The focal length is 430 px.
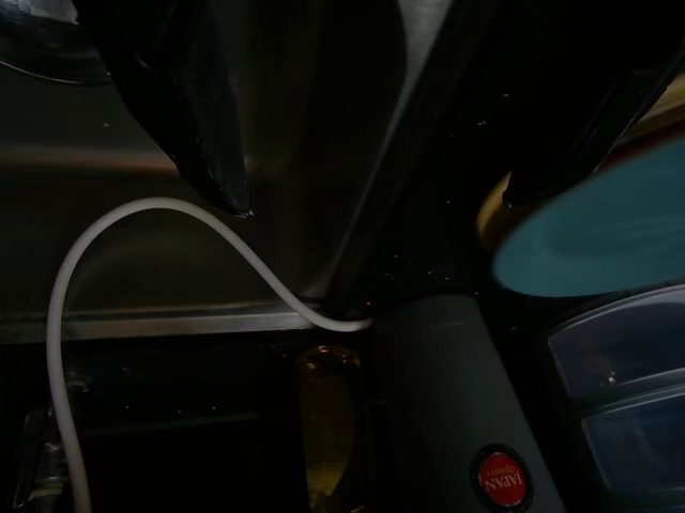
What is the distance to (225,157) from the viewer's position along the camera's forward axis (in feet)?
0.304

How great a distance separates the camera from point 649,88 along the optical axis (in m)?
0.071

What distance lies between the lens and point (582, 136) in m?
0.080

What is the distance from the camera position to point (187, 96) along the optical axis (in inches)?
2.79

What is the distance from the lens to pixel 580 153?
8.3cm

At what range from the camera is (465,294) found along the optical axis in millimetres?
337

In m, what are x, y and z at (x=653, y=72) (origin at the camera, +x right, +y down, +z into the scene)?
(0.048, -0.028, 0.068)

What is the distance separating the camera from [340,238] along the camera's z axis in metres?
0.322

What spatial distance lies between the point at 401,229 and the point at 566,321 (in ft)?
0.601

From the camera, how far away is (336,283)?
1.164 ft

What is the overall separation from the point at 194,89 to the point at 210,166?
0.017 m

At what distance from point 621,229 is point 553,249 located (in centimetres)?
3.7

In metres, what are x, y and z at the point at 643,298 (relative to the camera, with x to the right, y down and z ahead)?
(0.223, 0.035, 0.323)

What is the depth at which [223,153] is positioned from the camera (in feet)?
0.298

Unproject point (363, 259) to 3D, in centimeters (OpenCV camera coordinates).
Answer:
(1.5, 0.6, 31.6)
